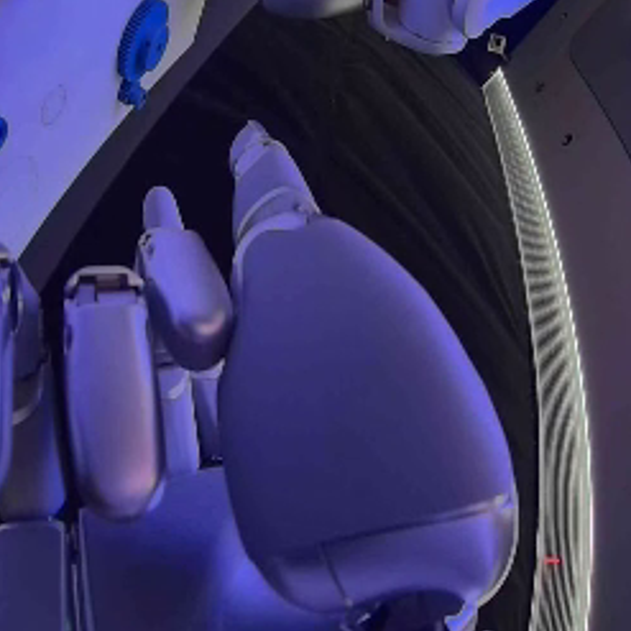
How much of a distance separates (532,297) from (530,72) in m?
1.781

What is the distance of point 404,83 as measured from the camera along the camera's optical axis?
1.541m

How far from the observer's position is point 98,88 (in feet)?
0.637

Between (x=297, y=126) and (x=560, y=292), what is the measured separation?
151.1 cm

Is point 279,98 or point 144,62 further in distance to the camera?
point 279,98

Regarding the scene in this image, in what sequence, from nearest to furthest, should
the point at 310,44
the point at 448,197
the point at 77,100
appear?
the point at 77,100, the point at 310,44, the point at 448,197

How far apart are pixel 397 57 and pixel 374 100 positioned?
62.3cm

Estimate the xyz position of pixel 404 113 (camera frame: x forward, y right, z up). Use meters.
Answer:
(1.387, 0.411, 0.689)

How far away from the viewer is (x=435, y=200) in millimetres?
1263

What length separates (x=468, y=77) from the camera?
2.674 meters

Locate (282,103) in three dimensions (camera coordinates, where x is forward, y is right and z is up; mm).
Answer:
(876, -81, 469)

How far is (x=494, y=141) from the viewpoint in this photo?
232.7 cm

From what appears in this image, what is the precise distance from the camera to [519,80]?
2.421 meters

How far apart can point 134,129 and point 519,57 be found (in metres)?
3.446

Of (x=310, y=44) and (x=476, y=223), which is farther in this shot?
(x=476, y=223)

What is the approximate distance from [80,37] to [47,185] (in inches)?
3.66

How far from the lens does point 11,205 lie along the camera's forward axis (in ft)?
0.493

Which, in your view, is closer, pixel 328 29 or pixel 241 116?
pixel 241 116

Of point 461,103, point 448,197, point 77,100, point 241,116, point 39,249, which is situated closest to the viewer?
point 77,100

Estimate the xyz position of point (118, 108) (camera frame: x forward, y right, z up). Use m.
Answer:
(0.247, -0.171, 0.146)

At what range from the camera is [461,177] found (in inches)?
60.70

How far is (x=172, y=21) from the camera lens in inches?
10.14

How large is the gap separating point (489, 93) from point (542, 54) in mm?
565
